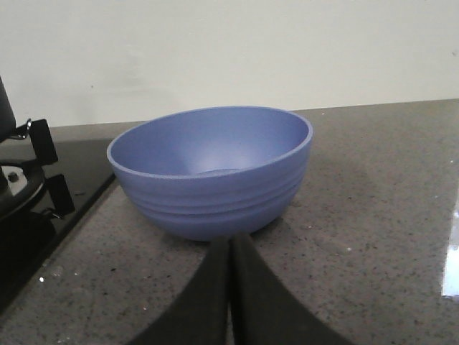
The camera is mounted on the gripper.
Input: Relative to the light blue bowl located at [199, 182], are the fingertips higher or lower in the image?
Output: lower
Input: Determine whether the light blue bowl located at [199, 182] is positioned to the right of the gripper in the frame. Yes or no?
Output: no
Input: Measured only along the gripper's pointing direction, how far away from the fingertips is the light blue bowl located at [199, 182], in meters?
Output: 0.083 m
